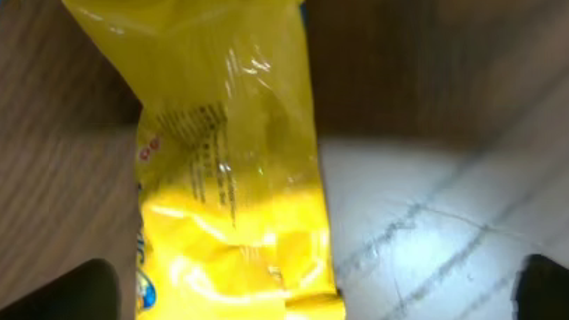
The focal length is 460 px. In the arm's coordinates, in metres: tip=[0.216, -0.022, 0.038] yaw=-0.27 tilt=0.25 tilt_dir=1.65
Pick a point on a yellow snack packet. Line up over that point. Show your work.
Yellow snack packet: pixel (185, 10)
Spot straight below the gripper: (325, 220)
Offset right in the image ≈ -0.035 m
Offset up in the image ≈ 0.059 m
Image right, in the arm's axes = (cos(yaw), sin(yaw)) = (cos(-0.27), sin(-0.27)) = (0.964, -0.267)
Image up, in the arm's axes = (-sin(yaw), cos(yaw)) = (0.267, 0.964)
Move = offset right × image right + offset up × image up = -0.035 × (0.964, -0.267) + 0.059 × (0.267, 0.964) = (-0.018, 0.066) m
New position = tip + move = (0.216, -0.022) + (-0.018, 0.066) = (0.198, 0.044) m
Distance to move = √((-0.018)² + 0.066²) = 0.068 m
Already lined up (within 0.02 m)? 0.068 ≥ 0.02, so no
